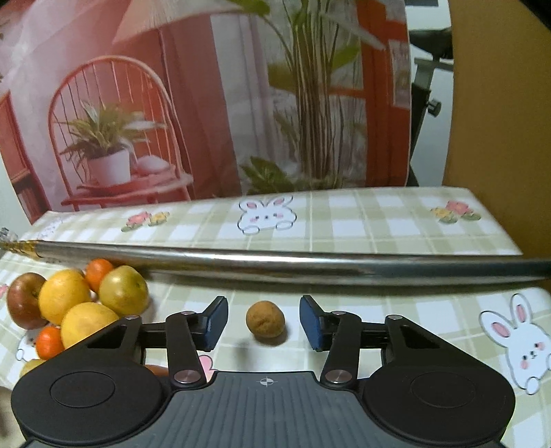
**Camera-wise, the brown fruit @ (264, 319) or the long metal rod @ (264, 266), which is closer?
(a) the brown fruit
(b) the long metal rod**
(a)

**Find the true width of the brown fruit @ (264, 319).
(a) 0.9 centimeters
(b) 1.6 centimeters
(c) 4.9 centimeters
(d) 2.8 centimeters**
(d)

